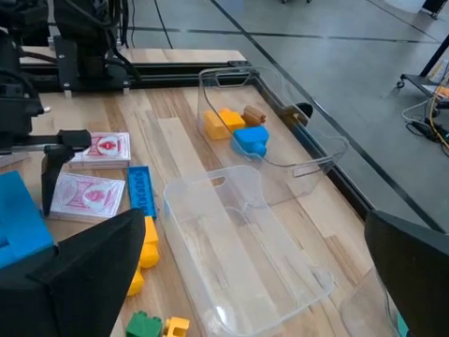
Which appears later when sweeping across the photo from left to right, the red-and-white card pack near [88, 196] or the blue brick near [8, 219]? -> the red-and-white card pack
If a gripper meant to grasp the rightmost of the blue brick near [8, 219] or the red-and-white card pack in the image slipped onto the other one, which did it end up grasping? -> the blue brick
